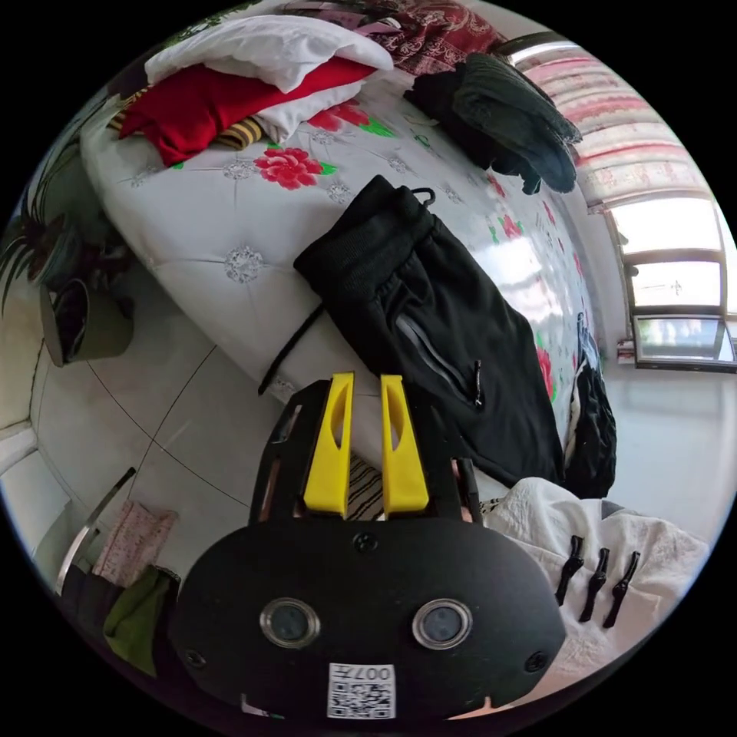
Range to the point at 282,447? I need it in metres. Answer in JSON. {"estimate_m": 0.077}
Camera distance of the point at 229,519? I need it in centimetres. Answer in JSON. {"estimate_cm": 80.4}
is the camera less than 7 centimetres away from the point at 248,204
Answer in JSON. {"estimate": false}
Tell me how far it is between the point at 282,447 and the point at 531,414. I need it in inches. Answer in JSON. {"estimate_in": 21.1}
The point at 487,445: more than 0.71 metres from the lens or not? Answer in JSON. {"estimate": false}
